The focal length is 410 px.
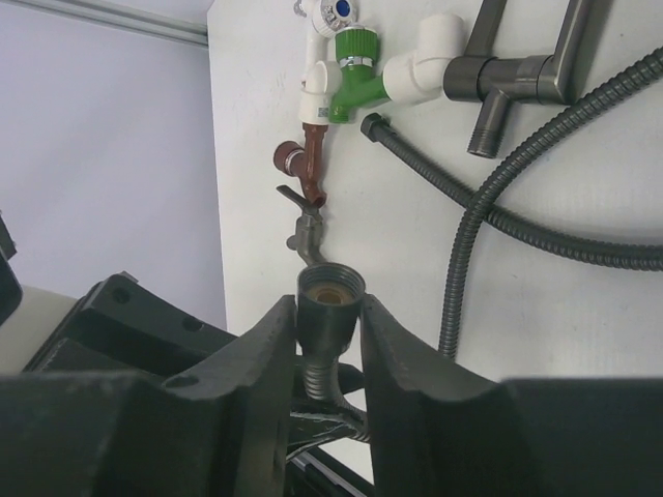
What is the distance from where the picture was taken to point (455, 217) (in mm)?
312

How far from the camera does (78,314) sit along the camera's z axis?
6.55 inches

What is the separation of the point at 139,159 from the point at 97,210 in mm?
119

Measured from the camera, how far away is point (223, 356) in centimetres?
8.8

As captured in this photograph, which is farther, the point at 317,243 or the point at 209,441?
the point at 317,243

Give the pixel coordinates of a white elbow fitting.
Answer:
(425,62)

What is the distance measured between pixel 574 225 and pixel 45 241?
0.75 metres

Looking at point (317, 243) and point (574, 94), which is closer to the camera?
point (574, 94)

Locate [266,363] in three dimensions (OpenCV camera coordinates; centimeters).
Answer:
(-1.4, 2.3, 8.4)

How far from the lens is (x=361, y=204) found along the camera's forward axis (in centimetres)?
40.6

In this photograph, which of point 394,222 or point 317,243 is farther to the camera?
point 317,243

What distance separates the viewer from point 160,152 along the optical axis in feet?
2.52

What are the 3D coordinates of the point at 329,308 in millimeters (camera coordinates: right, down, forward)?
(-1, 17, 125)

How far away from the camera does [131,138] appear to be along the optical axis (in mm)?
739

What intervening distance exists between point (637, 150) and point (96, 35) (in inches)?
32.71

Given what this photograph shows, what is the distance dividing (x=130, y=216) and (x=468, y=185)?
0.65 metres

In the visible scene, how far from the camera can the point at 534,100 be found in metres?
0.24

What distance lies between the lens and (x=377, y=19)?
368mm
